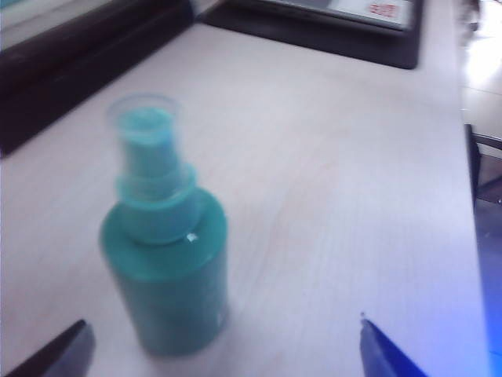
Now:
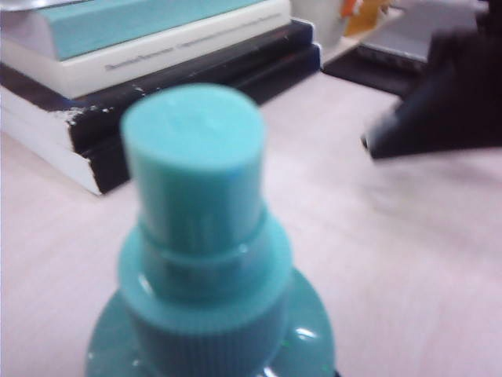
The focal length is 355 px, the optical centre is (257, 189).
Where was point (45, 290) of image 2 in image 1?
out of view
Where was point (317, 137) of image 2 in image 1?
[196, 83]
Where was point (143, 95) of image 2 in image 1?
[22, 62]
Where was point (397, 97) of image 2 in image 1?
[265, 41]
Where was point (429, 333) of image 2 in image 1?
[278, 212]
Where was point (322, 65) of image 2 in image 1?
[199, 16]
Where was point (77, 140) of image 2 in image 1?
out of view
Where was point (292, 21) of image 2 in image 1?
out of view
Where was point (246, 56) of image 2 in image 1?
[119, 15]
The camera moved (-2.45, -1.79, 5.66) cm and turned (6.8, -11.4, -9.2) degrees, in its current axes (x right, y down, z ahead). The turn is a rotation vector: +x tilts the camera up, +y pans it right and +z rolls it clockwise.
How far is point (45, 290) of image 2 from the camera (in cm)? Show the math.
Match in image 1: out of view, so can't triangulate
Depth by eye ≈ 16.6 cm
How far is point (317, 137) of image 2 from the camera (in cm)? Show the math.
Match in image 1: (196, 83)
Lens distortion: small
Corrected for the turn = (196, 83) rotated by (-6.8, 11.4, 9.2) degrees = (281, 126)
Parallax in x = 281 − 317 = -36 px
Pixels from centre = 281 − 257 = 24 px
Depth = (focal length × move right − pixels from centre × move ahead) / parallax = (355 × (-2.45) − 24 × 5.66) / (-36) = (-869.75 − 135.84) / (-36) = -1005.59 / (-36) = 27.9 cm
